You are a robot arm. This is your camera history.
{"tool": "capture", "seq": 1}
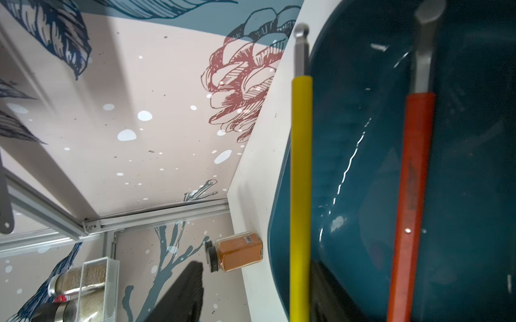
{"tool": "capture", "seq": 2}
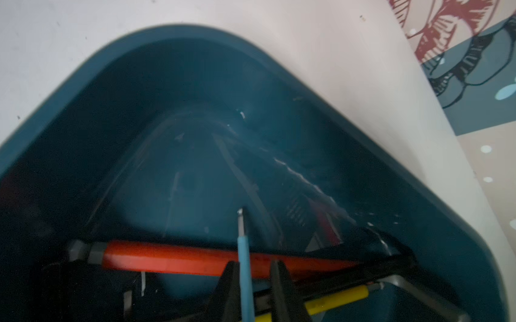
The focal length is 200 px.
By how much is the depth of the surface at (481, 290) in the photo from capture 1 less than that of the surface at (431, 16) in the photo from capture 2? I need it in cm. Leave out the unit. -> 9.6
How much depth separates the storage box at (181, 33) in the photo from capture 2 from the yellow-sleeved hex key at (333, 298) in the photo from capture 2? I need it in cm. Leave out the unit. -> 6.4
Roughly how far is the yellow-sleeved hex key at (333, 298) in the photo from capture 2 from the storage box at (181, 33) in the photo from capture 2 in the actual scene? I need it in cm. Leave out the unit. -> 16.4
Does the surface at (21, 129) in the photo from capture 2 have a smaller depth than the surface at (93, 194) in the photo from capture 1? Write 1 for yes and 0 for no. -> 1
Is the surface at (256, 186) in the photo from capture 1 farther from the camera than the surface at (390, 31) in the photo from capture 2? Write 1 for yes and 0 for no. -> 1
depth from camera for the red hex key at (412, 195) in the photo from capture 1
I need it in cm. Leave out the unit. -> 13.5
